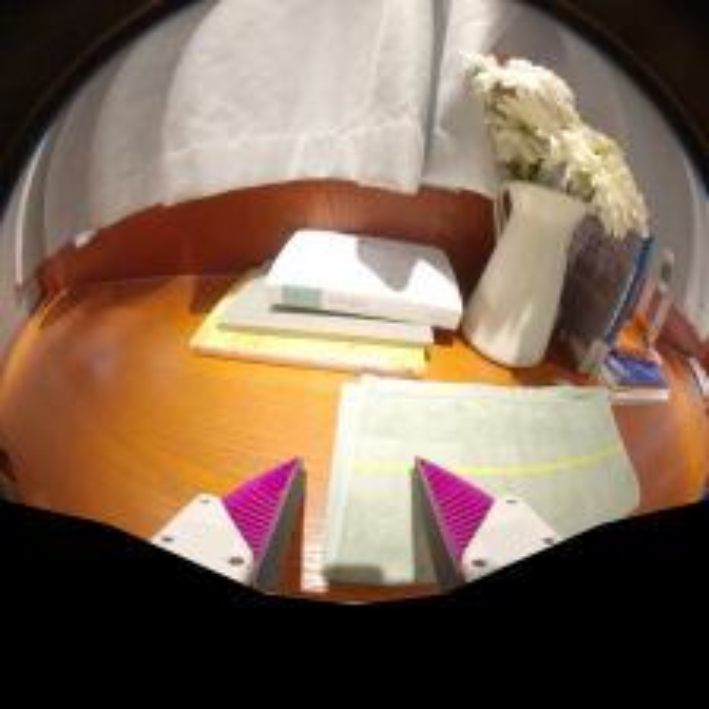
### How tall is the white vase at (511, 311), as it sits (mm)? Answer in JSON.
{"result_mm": 207}

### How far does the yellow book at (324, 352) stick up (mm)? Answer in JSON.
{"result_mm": 19}

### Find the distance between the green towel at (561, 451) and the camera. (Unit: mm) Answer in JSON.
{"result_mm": 205}

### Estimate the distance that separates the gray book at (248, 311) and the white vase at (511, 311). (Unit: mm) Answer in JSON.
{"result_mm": 310}

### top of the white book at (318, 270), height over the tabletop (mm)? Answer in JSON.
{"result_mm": 83}

